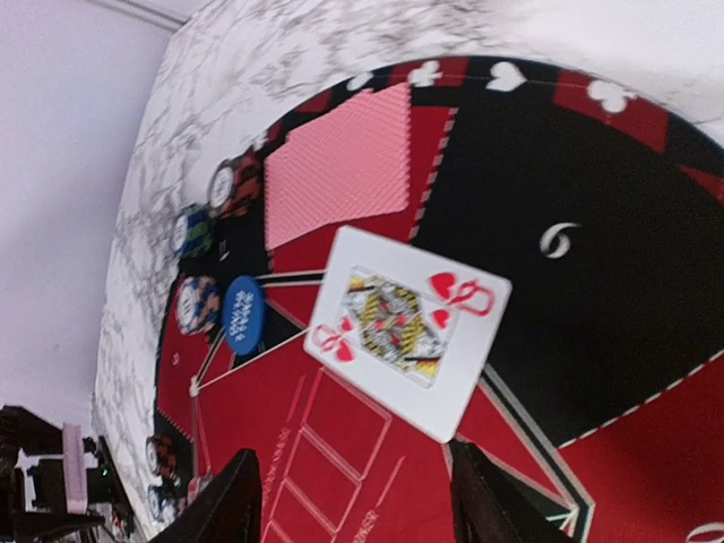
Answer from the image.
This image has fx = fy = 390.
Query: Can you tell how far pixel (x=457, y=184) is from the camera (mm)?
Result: Close to 143 mm.
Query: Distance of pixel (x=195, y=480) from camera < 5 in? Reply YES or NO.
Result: NO
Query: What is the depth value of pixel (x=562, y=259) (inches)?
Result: Approximately 4.4 in.
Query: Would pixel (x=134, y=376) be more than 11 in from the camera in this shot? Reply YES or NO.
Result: YES
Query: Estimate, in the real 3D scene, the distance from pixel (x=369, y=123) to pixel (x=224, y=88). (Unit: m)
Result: About 0.212 m, straight-line.
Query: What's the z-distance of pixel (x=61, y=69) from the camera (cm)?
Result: 46.7 cm, roughly.
